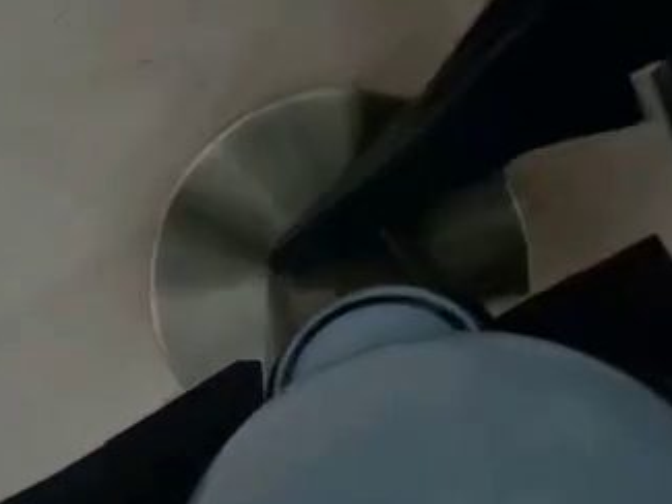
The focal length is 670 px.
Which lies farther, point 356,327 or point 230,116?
point 230,116

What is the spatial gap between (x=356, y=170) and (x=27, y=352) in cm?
10.5

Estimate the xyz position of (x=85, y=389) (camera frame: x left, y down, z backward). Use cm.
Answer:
(6.6, 3.6, -17.9)

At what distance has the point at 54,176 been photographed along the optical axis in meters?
0.17

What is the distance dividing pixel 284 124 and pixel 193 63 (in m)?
0.03

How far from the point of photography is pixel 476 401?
0.189ft

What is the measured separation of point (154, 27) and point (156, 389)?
0.09m

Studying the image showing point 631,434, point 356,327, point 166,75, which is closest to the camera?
point 631,434

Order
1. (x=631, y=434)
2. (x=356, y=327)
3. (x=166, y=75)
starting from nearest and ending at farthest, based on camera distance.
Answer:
(x=631, y=434) < (x=356, y=327) < (x=166, y=75)

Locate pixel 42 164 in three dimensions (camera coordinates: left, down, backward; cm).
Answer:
(7.1, -2.1, -16.6)

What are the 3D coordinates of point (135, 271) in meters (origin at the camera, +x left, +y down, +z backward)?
(0.051, 0.005, -0.174)

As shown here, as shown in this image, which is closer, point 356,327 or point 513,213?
point 356,327

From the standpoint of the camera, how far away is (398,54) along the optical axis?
0.17 meters

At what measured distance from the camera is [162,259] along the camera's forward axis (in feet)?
0.56

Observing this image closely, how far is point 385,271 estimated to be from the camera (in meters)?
0.12

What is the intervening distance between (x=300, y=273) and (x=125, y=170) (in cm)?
6.3

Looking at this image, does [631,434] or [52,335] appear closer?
[631,434]

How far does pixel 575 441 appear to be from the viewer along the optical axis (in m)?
0.06

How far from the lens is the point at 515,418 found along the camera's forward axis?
0.06m

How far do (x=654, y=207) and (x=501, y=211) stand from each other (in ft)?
0.15

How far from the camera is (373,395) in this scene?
0.199 ft

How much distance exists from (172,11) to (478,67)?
0.09 meters

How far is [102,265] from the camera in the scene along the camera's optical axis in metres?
0.17
